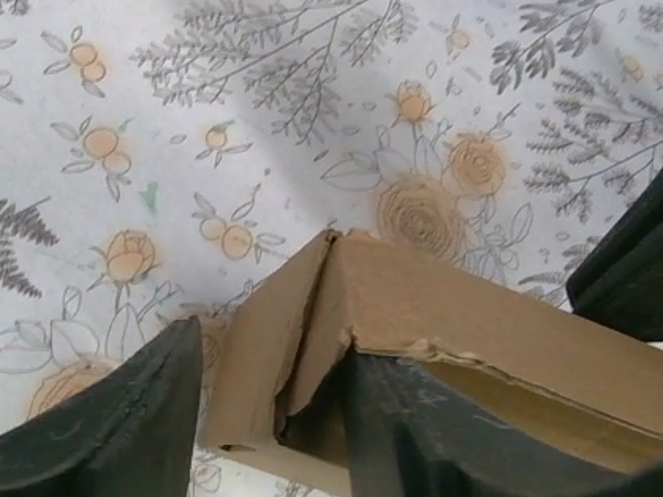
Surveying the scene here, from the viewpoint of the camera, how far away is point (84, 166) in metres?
0.235

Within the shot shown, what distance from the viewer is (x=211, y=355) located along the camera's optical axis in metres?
0.231

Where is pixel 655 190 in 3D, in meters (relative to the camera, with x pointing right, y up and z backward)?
(0.082, 0.015, -0.180)

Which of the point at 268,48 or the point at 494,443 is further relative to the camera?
the point at 268,48

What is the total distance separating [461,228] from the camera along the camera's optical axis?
28.6 centimetres

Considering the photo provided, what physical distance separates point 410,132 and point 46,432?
0.766 ft

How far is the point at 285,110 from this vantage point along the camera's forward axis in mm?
273

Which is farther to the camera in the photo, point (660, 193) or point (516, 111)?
point (516, 111)

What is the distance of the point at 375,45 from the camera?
0.301 metres

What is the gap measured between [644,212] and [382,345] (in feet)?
0.306

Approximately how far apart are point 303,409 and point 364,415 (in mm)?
37

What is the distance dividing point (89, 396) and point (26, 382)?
5.10 inches

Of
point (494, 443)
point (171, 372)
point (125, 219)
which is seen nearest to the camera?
point (494, 443)

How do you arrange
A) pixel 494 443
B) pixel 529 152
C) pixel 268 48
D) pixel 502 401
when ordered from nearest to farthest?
1. pixel 494 443
2. pixel 502 401
3. pixel 268 48
4. pixel 529 152

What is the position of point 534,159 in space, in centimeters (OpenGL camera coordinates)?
(9.0, 4.0, -31.3)

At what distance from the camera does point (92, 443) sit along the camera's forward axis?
76 millimetres

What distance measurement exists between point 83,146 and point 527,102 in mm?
201

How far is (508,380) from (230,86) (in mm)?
176

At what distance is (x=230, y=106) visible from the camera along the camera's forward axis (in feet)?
0.868

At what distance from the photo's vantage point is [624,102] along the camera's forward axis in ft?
1.136

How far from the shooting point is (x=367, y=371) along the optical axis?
0.113 meters

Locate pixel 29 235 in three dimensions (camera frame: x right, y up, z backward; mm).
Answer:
(-102, 5, -221)

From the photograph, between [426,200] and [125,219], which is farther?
[426,200]
